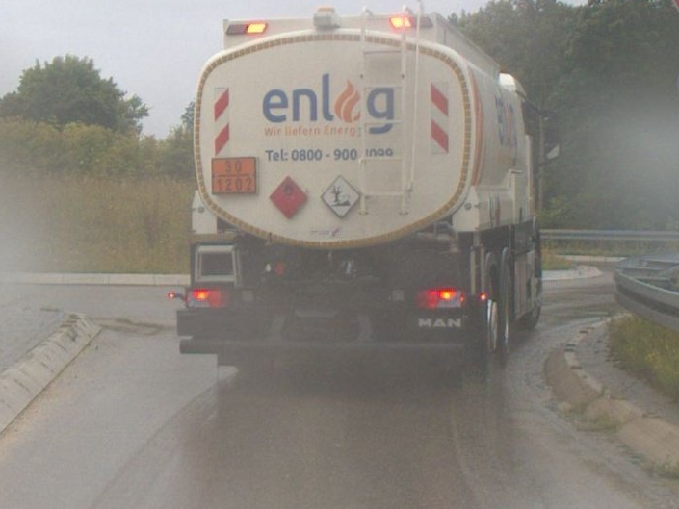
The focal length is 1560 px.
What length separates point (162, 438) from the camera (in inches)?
500

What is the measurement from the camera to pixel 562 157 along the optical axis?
1254cm

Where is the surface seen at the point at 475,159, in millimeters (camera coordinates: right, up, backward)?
(1095, 735, -12611)

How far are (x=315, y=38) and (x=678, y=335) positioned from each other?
386cm

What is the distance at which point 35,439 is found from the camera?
33.0 feet

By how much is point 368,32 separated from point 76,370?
11.7ft

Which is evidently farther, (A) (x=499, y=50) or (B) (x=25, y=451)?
(A) (x=499, y=50)

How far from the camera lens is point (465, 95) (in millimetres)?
12498

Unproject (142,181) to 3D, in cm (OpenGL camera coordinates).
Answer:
(-164, 58, -1284)

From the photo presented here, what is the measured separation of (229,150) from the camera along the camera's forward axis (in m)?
13.0

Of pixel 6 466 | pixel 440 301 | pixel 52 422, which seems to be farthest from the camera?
pixel 440 301

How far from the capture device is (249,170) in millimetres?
12889

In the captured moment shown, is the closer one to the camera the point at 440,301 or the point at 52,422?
the point at 52,422

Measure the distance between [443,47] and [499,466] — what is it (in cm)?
322

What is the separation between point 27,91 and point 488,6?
3.82 meters

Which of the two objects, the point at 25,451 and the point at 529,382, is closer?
the point at 25,451

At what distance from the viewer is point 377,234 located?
12.6 m

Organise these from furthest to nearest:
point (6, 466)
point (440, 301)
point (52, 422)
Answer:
point (440, 301) > point (52, 422) > point (6, 466)

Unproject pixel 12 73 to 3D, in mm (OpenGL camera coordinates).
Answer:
(-2683, 1418, -12609)

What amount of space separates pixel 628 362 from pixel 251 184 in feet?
11.0

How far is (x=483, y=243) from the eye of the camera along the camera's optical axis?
43.2 feet

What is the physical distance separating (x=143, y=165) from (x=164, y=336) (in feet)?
4.45

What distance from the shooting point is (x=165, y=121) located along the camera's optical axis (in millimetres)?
12872
